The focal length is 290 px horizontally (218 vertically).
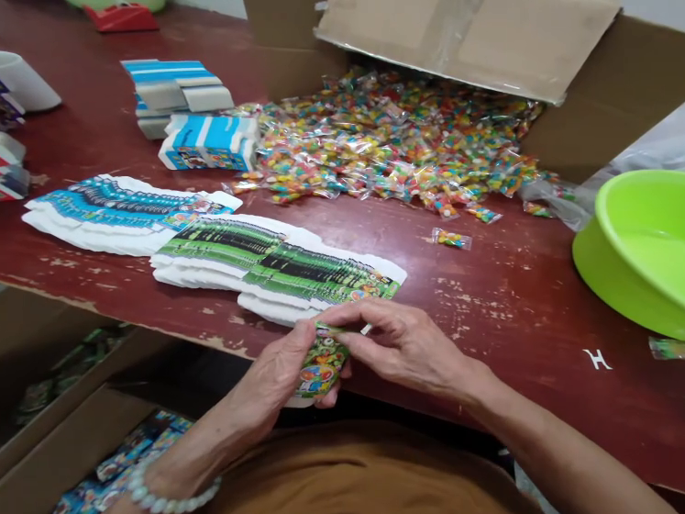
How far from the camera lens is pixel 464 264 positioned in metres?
0.417

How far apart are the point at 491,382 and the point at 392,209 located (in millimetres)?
351

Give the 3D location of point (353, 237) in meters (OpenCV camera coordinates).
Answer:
(0.019, -0.040, 0.444)

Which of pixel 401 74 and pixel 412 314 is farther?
pixel 401 74

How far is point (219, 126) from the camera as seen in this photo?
503mm

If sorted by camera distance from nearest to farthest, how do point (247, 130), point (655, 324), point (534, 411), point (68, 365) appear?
point (534, 411) → point (655, 324) → point (247, 130) → point (68, 365)

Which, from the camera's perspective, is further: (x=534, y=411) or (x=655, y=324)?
(x=655, y=324)

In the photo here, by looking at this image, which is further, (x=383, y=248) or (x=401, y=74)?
(x=401, y=74)

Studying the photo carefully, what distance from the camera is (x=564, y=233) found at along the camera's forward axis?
0.460 m

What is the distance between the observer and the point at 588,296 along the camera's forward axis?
0.394m

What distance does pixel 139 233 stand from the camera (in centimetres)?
42.5

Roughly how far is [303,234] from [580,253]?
0.435m

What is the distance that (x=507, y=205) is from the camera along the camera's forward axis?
1.605 feet

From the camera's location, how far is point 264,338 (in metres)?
0.367

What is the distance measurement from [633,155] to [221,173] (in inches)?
28.26

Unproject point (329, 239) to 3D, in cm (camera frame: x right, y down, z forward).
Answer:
(-1.7, -3.5, 44.4)

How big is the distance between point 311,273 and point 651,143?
25.33 inches

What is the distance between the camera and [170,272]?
1.265 ft

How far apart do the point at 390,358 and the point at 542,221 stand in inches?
17.70

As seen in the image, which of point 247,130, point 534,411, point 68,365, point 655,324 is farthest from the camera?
point 68,365

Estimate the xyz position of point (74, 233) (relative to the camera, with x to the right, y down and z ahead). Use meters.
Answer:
(-0.334, -0.043, 0.423)

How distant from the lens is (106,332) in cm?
101.6

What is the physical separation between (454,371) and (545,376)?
204 millimetres
